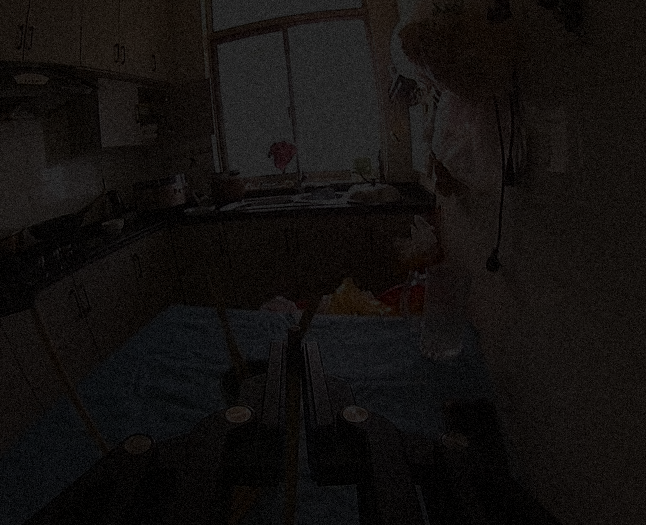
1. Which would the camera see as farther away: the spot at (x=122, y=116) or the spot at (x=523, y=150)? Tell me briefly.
I think the spot at (x=122, y=116).
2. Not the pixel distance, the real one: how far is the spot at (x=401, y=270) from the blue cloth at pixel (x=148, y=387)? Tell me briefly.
roughly 1.13 m
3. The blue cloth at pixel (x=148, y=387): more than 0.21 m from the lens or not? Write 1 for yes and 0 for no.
1
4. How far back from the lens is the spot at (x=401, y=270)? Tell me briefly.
The spot at (x=401, y=270) sits about 1.37 m away.
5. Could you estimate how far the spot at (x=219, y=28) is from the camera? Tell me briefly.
Close to 1.86 m.
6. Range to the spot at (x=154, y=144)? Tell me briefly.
1.98 m or so.
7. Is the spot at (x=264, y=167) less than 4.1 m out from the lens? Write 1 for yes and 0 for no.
1
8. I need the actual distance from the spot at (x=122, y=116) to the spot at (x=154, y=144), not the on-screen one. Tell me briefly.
0.47 m or so.
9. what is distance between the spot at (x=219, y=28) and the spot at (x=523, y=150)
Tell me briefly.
2.35 m
